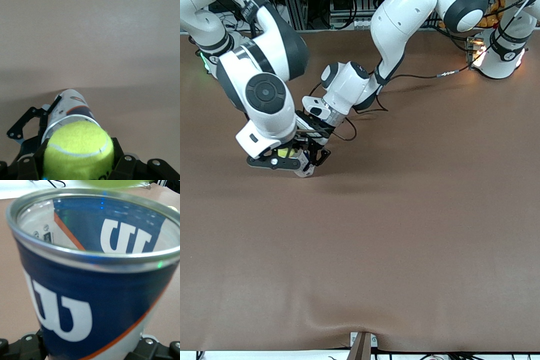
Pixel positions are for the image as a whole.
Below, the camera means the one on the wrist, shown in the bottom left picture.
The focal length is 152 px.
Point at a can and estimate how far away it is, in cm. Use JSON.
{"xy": [91, 293], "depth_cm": 6.6}
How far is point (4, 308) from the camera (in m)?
0.241
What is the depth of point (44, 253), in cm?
6.1
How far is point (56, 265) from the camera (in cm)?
6.2
